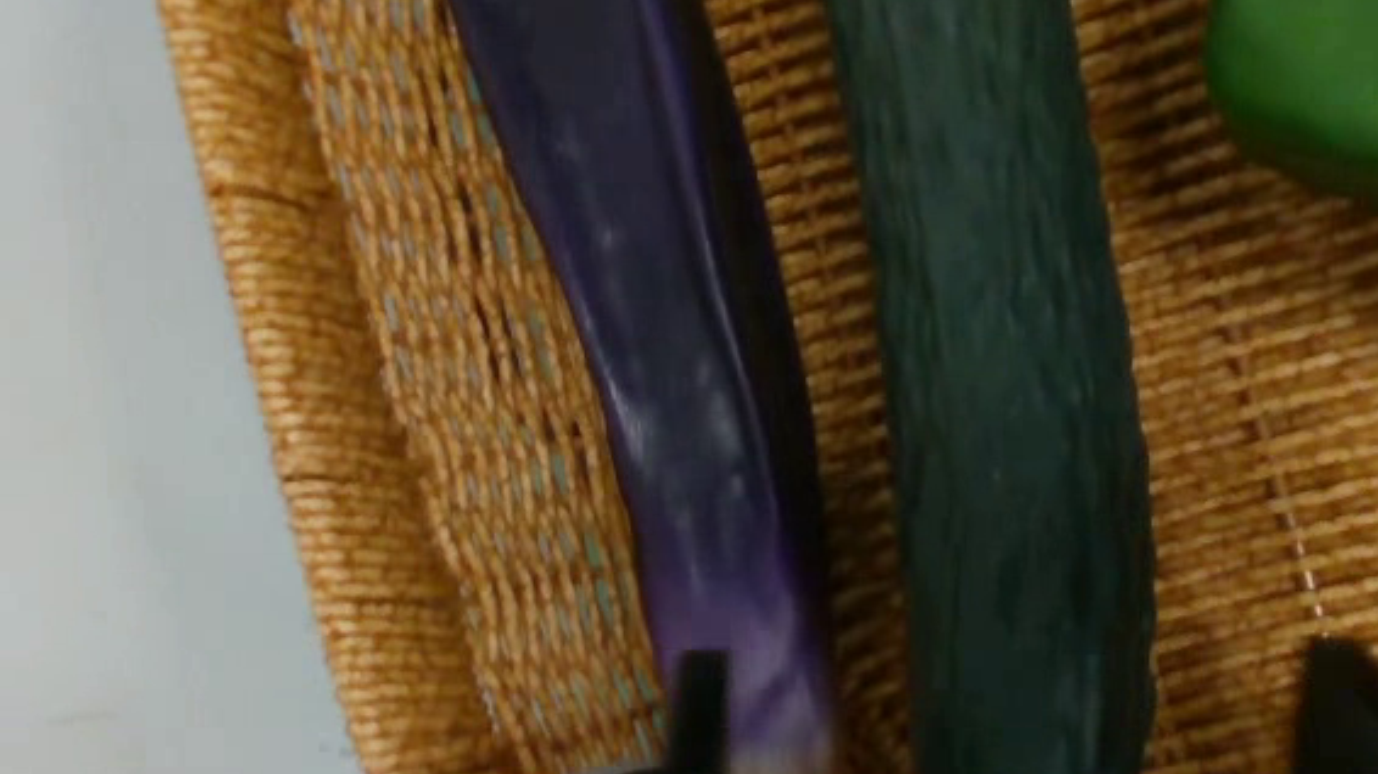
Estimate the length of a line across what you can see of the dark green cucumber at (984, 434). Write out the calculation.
Physical size ≈ 3.3 cm
Opposite edges: (894, 445), (1138, 416)
Size in the image = √((1138 − 894)² + (445 − 416)²) = 246 px
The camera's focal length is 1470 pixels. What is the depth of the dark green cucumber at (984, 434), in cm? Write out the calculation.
Depth = focal length × physical size ÷ size in the image = 1470 × 3.3 ÷ 246 = 19.7 cm
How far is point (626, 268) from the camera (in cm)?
23.9
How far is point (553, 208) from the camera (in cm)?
24.1
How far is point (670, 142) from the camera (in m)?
0.24
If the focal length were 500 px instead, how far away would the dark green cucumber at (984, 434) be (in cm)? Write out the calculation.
Depth = focal length × physical size ÷ size in the image = 500 × 3.3 ÷ 246 = 6.7 cm
